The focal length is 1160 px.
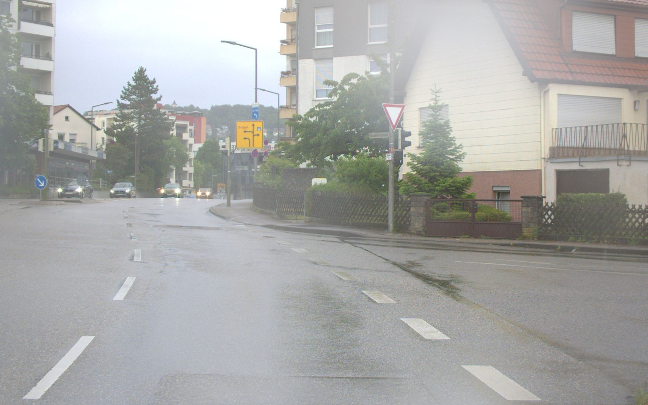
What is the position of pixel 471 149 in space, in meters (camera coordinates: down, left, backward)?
(-1.50, -4.67, -35.95)

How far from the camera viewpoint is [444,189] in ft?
105

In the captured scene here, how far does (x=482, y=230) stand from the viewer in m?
30.0

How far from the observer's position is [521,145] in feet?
111

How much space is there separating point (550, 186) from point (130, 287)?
1990 centimetres

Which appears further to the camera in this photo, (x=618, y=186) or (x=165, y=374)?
(x=618, y=186)

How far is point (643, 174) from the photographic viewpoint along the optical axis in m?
30.0

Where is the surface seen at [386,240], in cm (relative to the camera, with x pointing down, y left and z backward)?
(102, -159, -2827)

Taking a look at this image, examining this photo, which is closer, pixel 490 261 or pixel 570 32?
pixel 490 261

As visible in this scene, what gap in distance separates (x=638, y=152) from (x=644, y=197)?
166 inches

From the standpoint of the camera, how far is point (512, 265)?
20295 millimetres

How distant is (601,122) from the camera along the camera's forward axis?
33277 mm

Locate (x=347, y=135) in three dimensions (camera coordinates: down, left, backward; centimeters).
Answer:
(-227, -92, -4182)

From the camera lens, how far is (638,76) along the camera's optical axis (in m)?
34.0

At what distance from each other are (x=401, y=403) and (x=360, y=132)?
34.8m

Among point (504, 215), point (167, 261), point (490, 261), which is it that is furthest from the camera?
point (504, 215)

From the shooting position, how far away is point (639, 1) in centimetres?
3460

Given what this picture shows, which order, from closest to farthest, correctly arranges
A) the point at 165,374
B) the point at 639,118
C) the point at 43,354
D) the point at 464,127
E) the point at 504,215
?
the point at 165,374, the point at 43,354, the point at 504,215, the point at 639,118, the point at 464,127

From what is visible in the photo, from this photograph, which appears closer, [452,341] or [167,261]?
[452,341]

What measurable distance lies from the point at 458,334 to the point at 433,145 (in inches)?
1047

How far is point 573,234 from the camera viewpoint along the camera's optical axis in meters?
28.9

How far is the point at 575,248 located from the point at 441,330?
1523 cm

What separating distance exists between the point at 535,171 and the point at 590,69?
10.9 ft
